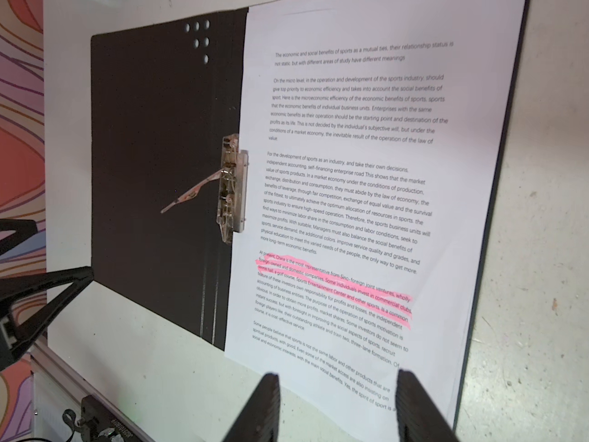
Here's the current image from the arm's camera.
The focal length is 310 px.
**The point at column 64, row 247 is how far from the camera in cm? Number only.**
53.7

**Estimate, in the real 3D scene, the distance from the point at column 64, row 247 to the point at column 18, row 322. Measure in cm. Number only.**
28.0

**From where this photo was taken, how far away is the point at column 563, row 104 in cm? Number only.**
15.3

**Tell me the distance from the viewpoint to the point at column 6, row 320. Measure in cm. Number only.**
26.9

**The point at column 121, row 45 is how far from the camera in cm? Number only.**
40.1

